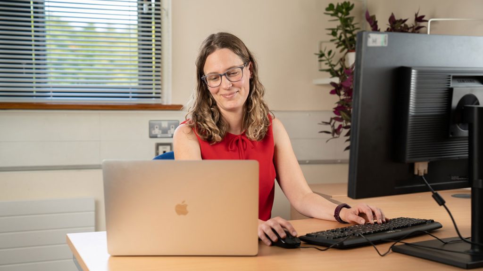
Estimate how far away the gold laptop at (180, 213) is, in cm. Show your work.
Opposite edges: (105, 207), (258, 207)
Physical size: about 37.5 cm
Size in the image = 258 - 105 = 153 px
Focal length: about 510 px
Distance = focal length * physical size / size in the image = 510 * 37.5 / 153 = 125.0 cm
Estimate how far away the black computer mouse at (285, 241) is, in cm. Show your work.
Opposite edges: (272, 242), (300, 246)
Physical size: about 7.7 cm
Size in the image = sqrt((300 - 272)^2 + (246 - 242)^2) = 28 px
Distance = focal length * physical size / size in the image = 510 * 7.7 / 28 = 140.2 cm
